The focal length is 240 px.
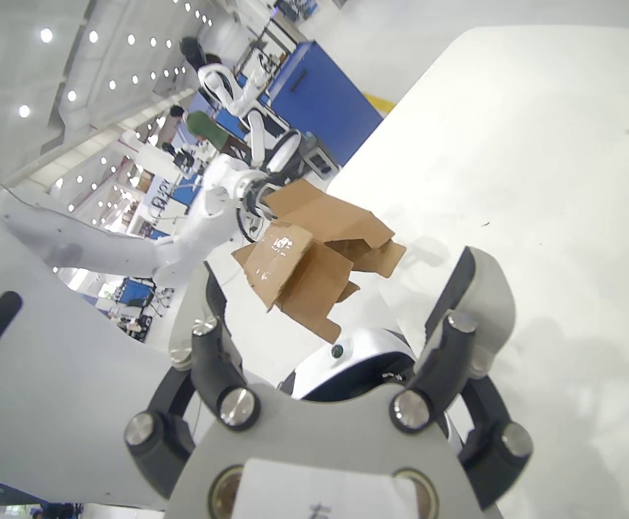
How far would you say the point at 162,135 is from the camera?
5.347 metres

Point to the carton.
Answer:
(314, 245)

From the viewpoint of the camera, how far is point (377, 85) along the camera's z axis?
2325 millimetres

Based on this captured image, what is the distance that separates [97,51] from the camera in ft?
13.214

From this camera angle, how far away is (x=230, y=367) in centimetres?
7.3

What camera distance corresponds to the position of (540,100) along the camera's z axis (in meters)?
0.376

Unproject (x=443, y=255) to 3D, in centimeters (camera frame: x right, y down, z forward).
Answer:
(20.3, 1.4, 38.8)

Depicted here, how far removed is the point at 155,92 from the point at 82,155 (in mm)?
2320

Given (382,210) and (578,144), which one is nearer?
(578,144)

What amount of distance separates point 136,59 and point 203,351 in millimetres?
7511

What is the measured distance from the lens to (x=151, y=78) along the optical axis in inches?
209.83

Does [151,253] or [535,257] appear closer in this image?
[535,257]

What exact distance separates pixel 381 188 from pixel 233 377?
56.4 centimetres

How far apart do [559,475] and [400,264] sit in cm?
32.0

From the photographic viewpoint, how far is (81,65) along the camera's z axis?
12.876 feet

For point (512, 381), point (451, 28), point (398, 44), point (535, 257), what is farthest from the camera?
point (398, 44)

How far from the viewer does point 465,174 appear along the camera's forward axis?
16.69 inches

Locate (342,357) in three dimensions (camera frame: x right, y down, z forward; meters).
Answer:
(0.076, 0.365, 0.783)
